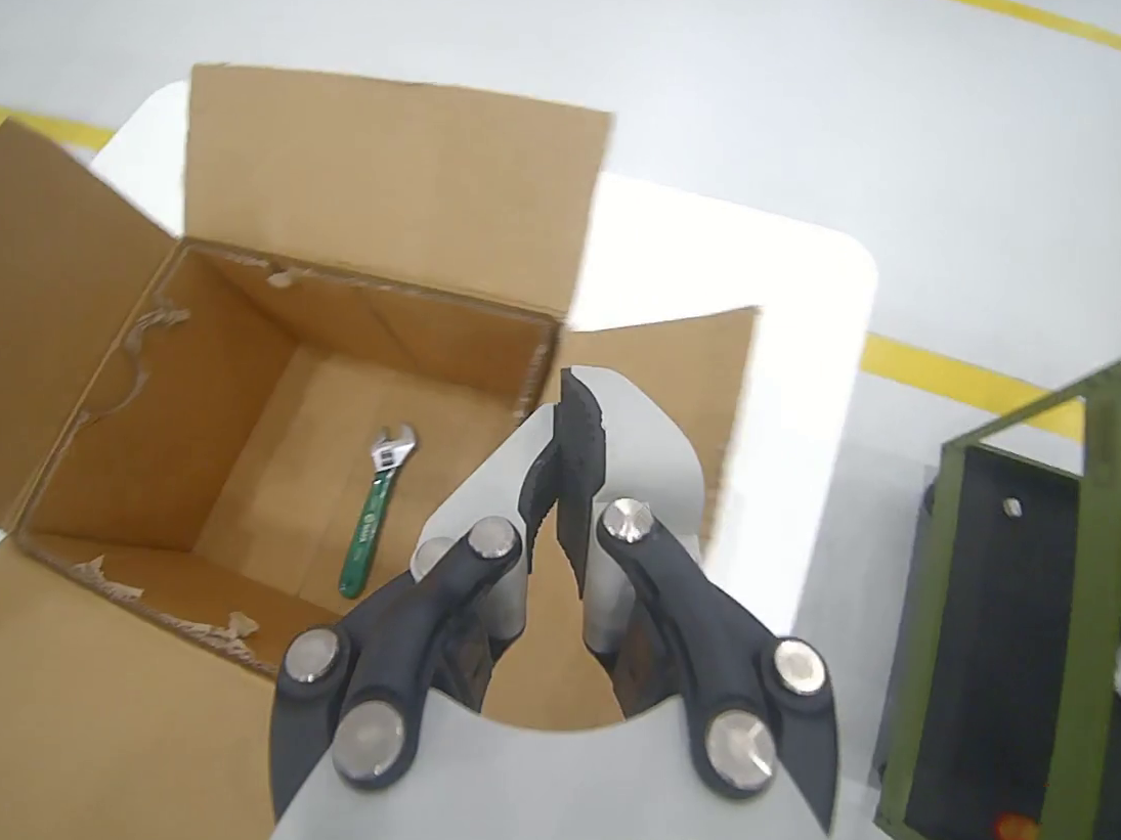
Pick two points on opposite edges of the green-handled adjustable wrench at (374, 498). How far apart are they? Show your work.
Actual size ≈ 13.5 cm
Edge pixels: (341, 593), (396, 439)
Size in pixels = sqrt((396 - 341)^2 + (593 - 439)^2) = 164 px
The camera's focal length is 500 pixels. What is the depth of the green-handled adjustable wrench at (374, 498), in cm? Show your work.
Distance from the camera = focal length * actual size / size in pixels = 500 * 13.5 / 164 = 41.2 cm
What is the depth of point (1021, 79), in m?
1.323
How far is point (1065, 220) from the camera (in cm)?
115.7
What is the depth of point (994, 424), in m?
0.776
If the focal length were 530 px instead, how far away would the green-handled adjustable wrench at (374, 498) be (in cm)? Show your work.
Distance from the camera = focal length * actual size / size in pixels = 530 * 13.5 / 164 = 43.6 cm
